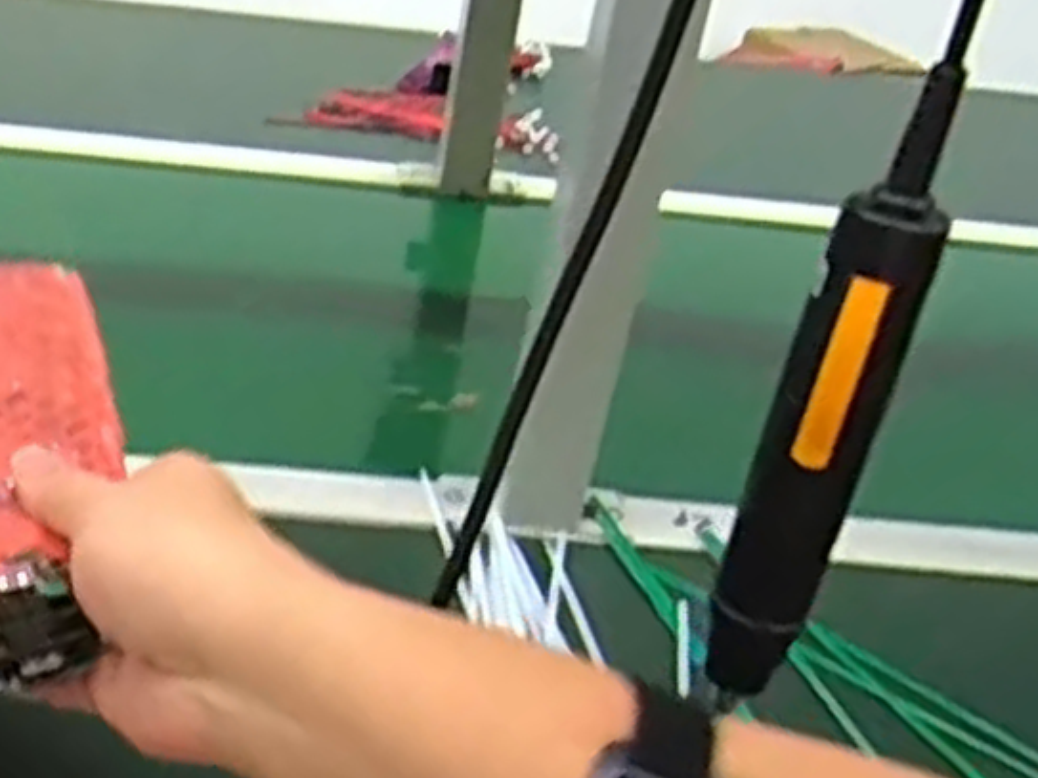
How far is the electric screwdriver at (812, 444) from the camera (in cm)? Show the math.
Opposite edges: (906, 195), (725, 702)
Actual size parallel to the image plane: about 17.2 cm
Apparent size = sqrt((906 - 725)^2 + (702 - 195)^2) = 538 px
Focal length: about 1360 px
Depth = focal length * actual size / apparent size = 1360 * 17.2 / 538 = 43.5 cm
